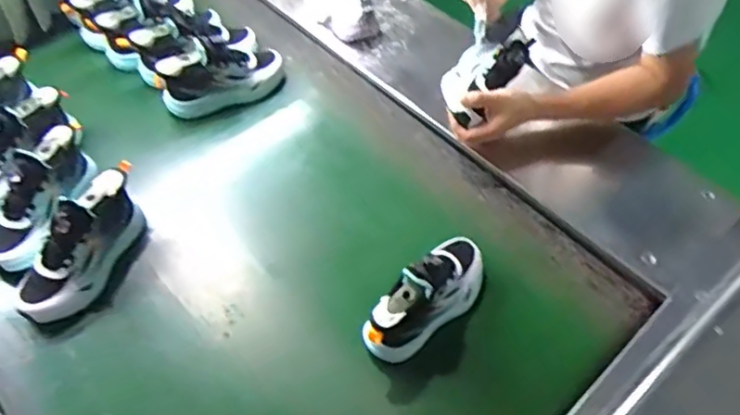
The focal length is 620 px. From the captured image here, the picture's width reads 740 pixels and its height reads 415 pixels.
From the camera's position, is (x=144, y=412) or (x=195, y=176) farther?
(x=195, y=176)

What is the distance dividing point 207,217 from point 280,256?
15.1cm

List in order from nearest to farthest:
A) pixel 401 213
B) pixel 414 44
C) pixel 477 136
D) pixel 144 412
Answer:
pixel 144 412 < pixel 477 136 < pixel 401 213 < pixel 414 44

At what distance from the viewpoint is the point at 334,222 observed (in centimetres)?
112.5

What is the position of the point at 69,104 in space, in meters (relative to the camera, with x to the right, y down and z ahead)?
(-0.545, -0.187, 1.121)

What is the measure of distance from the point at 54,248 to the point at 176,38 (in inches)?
18.15

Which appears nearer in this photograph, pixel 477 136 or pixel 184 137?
pixel 477 136

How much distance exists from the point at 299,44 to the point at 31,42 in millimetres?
581

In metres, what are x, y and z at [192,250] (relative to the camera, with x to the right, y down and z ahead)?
(-0.318, 0.077, 1.107)

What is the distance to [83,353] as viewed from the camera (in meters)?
0.829

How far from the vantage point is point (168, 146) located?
3.691 ft

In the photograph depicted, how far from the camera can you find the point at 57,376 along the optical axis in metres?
0.809

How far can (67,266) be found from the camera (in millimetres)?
833

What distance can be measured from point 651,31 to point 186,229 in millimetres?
839

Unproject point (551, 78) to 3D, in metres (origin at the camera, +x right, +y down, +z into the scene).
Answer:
(0.355, -0.253, 1.211)

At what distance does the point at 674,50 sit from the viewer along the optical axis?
3.212ft

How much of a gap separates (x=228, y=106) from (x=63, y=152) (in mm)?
290

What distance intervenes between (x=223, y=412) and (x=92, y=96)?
2.211 feet

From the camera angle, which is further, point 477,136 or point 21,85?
point 21,85

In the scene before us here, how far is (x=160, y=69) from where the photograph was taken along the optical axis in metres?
1.050

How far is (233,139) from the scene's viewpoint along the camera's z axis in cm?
114.1

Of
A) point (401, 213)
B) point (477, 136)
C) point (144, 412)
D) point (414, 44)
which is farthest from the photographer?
point (414, 44)

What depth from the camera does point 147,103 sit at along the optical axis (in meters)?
1.138
